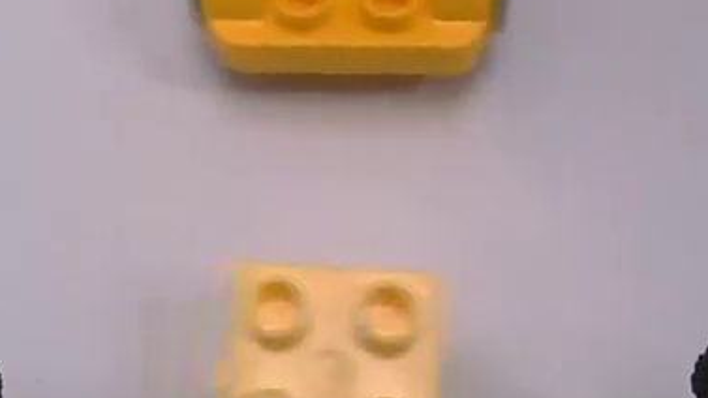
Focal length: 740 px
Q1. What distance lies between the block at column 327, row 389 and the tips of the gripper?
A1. roughly 0.9 centimetres

